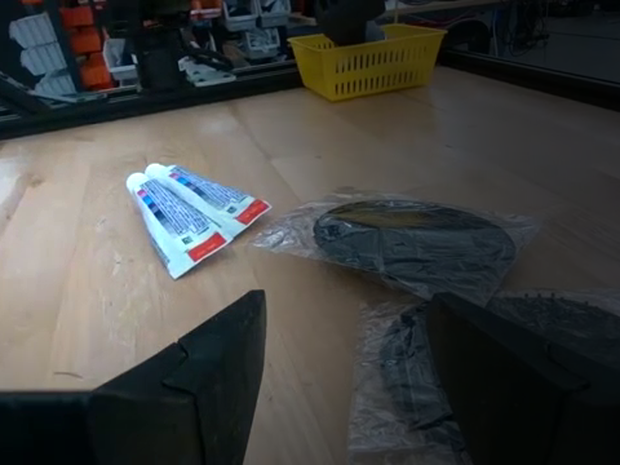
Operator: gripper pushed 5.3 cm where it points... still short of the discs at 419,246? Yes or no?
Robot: yes
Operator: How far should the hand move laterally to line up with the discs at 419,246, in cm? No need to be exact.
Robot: Close to 4 cm right.
